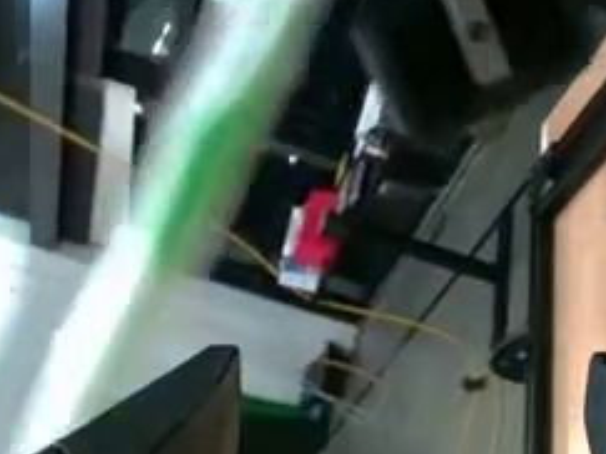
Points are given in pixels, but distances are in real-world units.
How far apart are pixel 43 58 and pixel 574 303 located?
12.701 feet

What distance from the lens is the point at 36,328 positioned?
4905 mm

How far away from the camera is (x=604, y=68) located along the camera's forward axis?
856 mm

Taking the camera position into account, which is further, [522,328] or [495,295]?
[495,295]

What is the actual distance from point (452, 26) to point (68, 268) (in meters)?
5.12

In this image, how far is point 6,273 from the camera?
16.366ft

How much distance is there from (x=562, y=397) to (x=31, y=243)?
188.23 inches

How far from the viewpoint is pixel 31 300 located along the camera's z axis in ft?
16.29

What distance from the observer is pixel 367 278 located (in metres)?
5.50

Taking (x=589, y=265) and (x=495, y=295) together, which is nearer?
(x=589, y=265)

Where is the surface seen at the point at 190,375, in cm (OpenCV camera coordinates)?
(-1.3, 1.7, 9.5)

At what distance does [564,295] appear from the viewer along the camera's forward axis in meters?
0.80

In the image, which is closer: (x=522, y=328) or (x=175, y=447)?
(x=175, y=447)

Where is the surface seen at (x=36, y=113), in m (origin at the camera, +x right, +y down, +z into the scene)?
(-1.423, -0.605, 4.387)

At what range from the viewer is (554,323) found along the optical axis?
0.80 metres

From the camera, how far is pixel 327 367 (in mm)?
5718

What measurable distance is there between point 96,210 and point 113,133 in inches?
24.22

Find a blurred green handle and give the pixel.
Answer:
(243, 83)
